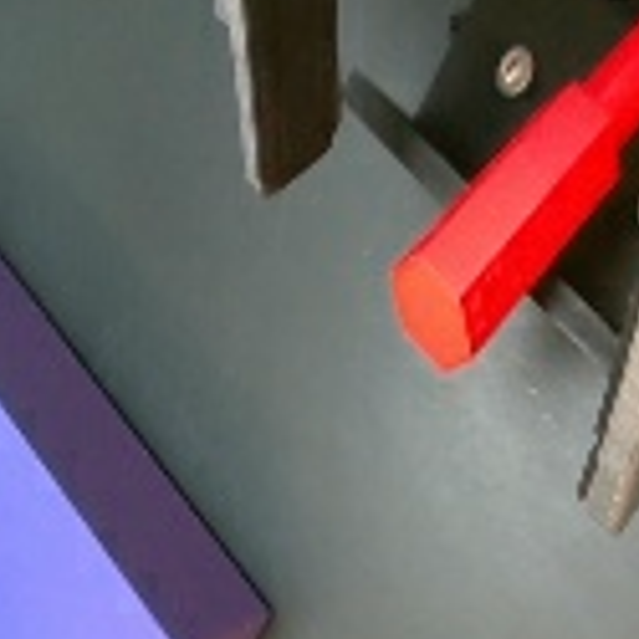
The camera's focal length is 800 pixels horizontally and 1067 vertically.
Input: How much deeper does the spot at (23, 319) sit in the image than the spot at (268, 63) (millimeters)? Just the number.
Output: 139
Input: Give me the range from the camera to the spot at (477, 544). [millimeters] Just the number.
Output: 239
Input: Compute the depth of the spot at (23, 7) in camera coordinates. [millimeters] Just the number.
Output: 334
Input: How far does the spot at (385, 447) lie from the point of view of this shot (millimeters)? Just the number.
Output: 255
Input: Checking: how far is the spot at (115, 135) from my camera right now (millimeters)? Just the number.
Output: 310
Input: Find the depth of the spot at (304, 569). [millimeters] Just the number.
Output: 267
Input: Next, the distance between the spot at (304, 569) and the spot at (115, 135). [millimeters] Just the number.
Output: 140
